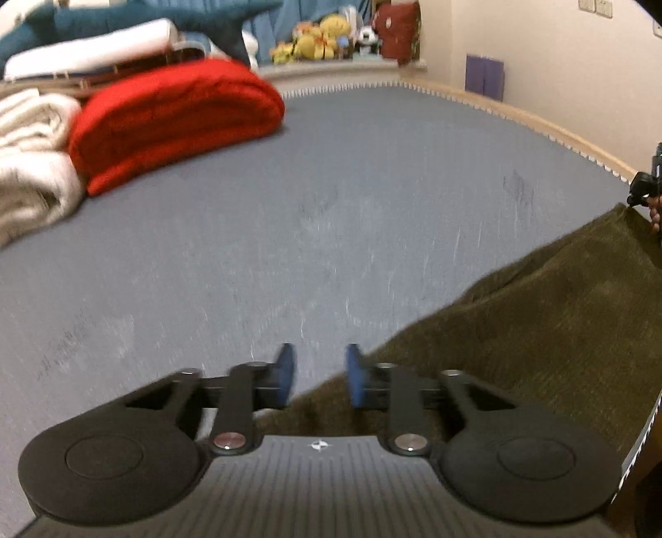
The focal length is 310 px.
Looking at this photo, would you say the toys at <318, 42> is nearer to the camera than point <381, 450>? (yes/no) -> No
Estimate the camera's range to point <221, 190>. Report lengths in cm. -> 57.8
Point <404, 19>: how much farther than point <219, 193> (cm)? -> 56.1
depth check: point <522, 198> vs point <107, 351>, which is farther -> point <522, 198>
Check: point <168, 106> nearer than 100 centimetres to camera? (yes/no) -> Yes
Say how far point <219, 193> is from the toys at <318, 42>. Report lengths in cm. -> 127.3
Let me check the distance from point <381, 450> to point <522, 198>. Report lengths in cm. -> 60.1
